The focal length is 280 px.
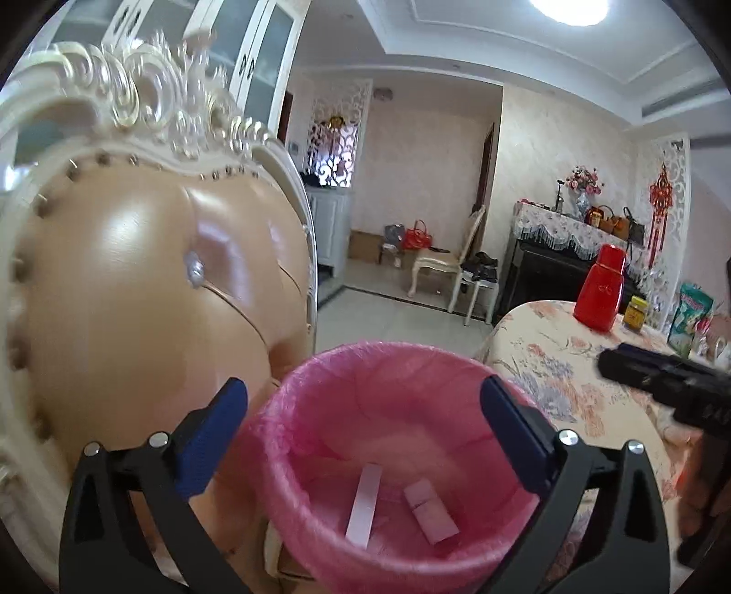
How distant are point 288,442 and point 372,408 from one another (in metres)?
0.136

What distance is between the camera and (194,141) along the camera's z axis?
194 mm

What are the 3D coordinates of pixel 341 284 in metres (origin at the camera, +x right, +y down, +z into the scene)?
(-0.249, -0.175, 3.034)

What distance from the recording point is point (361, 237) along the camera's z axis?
4.042 metres

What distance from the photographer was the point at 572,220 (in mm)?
1955

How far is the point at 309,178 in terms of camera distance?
307.1 centimetres

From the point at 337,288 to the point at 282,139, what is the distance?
182.0 centimetres

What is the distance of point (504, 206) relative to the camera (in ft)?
7.896

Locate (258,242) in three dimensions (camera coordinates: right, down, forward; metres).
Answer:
(-0.095, -0.053, 0.236)

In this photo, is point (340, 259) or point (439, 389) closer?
point (439, 389)

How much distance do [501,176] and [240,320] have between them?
2.865 meters

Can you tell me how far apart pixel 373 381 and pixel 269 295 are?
0.139 m

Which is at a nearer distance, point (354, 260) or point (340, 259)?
point (340, 259)

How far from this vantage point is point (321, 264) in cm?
325.6

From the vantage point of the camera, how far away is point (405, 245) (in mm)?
3880

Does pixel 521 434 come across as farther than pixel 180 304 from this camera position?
No

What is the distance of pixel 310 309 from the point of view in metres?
0.482

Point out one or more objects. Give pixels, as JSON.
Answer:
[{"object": "pink-lined bin", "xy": [402, 457]}]
